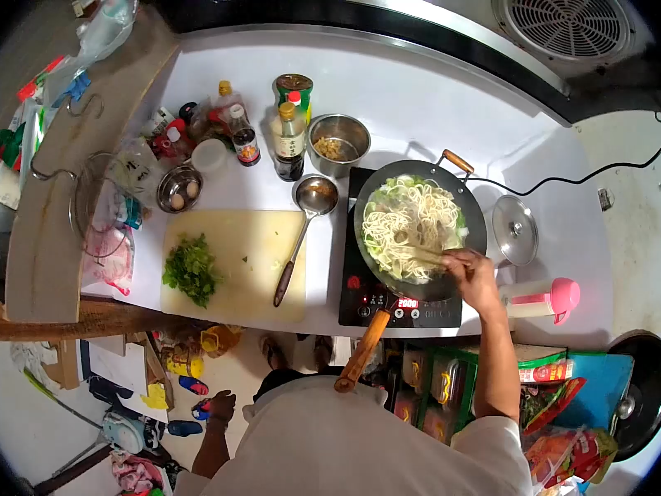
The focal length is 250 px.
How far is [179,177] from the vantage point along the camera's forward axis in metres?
0.653

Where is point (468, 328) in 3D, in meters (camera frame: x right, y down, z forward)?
(0.426, 0.248, 0.673)

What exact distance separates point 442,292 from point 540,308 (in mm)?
310

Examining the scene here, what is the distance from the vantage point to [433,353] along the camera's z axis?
77.9 centimetres

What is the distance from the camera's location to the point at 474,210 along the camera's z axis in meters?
0.576

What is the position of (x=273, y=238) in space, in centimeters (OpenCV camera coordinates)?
(-15.3, -2.6, 66.7)

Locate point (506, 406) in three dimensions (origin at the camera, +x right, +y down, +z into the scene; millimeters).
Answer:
(288, 260, 279)

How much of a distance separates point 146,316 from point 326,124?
3.128 ft

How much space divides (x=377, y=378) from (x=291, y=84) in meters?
1.300

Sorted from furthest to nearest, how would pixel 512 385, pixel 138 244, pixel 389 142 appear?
pixel 389 142, pixel 138 244, pixel 512 385

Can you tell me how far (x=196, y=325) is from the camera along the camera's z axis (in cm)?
105.7

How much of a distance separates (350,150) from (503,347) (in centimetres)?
68.5

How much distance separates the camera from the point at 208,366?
124.0cm

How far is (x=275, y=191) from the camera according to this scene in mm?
714

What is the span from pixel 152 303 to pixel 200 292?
19.1 cm

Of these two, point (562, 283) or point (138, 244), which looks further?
point (138, 244)

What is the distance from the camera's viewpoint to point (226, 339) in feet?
3.889

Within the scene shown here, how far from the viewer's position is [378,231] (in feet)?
1.925

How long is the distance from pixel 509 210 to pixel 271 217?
0.731 meters

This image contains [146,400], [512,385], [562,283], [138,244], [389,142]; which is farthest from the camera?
[146,400]

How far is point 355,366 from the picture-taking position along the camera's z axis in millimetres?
430

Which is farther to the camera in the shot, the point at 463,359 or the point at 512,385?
the point at 463,359

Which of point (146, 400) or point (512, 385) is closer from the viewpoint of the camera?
point (512, 385)
